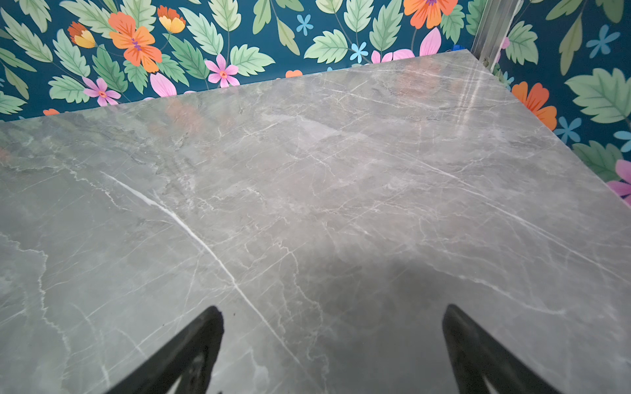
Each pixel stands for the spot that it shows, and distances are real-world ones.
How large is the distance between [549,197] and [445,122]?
0.423ft

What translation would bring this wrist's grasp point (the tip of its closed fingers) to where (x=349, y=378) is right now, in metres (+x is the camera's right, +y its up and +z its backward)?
(0.013, -0.057, -0.043)

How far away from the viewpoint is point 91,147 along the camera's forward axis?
336 millimetres

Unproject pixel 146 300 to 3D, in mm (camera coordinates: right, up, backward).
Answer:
(-144, -82, -182)

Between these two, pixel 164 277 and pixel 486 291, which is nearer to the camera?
pixel 486 291

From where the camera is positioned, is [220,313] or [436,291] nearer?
[220,313]

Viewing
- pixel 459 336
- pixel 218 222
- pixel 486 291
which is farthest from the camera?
pixel 218 222

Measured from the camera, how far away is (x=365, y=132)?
284mm

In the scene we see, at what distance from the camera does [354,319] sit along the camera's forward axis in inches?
6.20

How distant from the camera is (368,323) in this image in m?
0.15

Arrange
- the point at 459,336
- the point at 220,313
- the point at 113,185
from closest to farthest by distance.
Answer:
the point at 459,336
the point at 220,313
the point at 113,185

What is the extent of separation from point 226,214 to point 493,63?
490 mm

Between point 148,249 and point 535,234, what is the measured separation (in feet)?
1.12

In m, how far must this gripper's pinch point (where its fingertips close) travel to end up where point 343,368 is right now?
0.07

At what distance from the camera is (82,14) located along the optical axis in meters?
0.35

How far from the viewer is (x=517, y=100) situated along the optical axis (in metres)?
0.29

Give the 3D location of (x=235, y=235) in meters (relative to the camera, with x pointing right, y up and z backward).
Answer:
(-0.081, -0.037, -0.211)

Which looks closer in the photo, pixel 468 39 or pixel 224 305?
pixel 224 305

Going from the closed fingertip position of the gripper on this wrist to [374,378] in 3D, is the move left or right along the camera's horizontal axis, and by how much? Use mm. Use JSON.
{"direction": "right", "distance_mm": 28}

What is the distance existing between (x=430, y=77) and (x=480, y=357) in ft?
1.26

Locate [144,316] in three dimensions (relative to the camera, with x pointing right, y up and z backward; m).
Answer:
(-0.140, -0.091, -0.175)

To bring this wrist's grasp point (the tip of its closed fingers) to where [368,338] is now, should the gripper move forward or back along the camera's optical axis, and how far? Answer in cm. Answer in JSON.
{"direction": "forward", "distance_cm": 5.5}

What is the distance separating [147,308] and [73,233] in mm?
144

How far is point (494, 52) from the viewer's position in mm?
381

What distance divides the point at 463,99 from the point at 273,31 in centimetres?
32.0

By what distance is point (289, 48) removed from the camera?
0.40 meters

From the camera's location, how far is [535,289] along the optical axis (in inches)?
6.11
